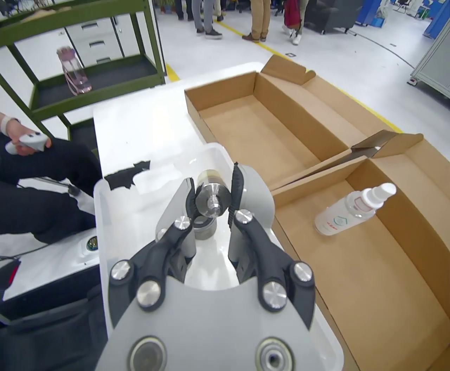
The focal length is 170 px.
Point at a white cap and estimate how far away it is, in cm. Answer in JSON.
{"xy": [375, 197], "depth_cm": 17.9}
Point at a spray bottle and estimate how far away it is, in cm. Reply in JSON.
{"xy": [358, 206], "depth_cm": 19.7}
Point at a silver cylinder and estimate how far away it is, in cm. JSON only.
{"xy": [214, 189], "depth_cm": 11.0}
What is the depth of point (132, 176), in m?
0.250
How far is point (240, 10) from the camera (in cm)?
336.1
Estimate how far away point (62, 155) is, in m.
0.538
